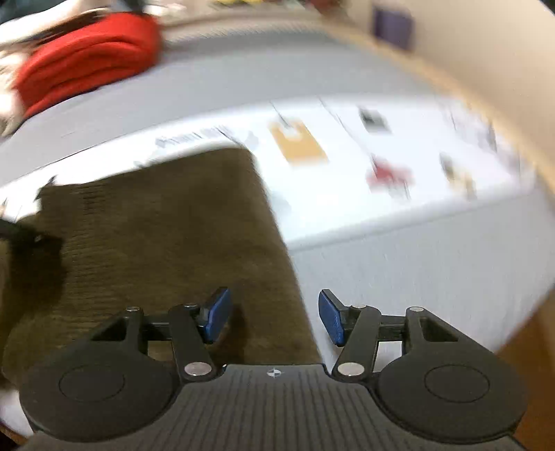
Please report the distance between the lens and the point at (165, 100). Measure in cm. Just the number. 56.3
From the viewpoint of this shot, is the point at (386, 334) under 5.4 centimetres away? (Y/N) N
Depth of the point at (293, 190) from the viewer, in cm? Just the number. 35.0
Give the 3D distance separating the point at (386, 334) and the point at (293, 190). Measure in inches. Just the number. 11.1
